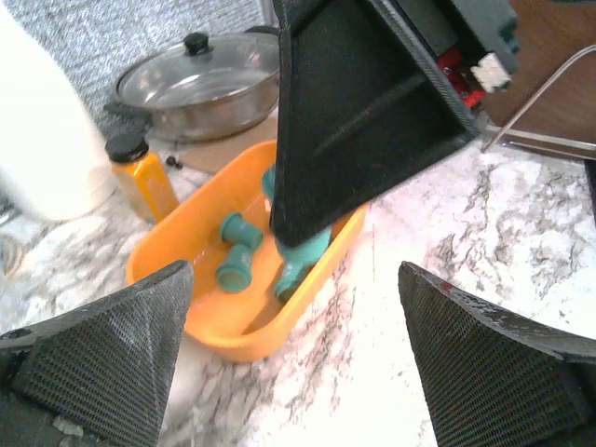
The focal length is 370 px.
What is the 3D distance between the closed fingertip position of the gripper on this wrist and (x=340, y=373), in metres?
0.197

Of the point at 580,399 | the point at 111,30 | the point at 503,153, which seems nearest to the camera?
the point at 580,399

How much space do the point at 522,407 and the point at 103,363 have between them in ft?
0.291

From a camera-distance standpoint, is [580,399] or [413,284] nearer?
[580,399]

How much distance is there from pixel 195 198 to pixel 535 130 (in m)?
0.424

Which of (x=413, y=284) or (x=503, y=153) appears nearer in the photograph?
(x=413, y=284)

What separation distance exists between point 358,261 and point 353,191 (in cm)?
27.1

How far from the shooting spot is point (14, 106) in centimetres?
36.6

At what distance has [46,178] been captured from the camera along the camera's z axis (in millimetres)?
420

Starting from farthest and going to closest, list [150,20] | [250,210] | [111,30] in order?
[150,20], [111,30], [250,210]

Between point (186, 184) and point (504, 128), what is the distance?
1.382 feet

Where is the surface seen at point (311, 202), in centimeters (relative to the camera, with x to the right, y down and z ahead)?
(0.5, -0.8, 13.0)

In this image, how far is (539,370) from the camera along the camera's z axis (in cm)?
6.1

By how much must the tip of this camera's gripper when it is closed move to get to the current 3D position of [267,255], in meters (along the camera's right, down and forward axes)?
(-0.026, 0.015, 0.246)

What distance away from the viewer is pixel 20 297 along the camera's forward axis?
0.389 meters

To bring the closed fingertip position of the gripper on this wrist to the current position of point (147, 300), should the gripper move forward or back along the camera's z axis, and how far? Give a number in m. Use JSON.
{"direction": "back", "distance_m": 0.042}

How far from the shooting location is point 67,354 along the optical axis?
0.236 feet

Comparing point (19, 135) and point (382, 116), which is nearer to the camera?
point (382, 116)

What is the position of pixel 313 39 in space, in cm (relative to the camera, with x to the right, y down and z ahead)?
(0.5, -5.6, 10.9)

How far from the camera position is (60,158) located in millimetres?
417

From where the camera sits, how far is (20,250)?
1.437 feet

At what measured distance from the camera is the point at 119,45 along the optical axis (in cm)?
57.9

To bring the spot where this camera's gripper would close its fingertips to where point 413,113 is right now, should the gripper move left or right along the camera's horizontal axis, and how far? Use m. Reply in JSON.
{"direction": "right", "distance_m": 0.041}

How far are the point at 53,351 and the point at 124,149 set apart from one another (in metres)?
0.354

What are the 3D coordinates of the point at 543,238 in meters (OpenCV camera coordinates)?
(0.262, 0.015, 0.386)

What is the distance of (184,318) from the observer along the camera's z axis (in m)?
0.142

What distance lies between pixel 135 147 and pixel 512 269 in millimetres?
407
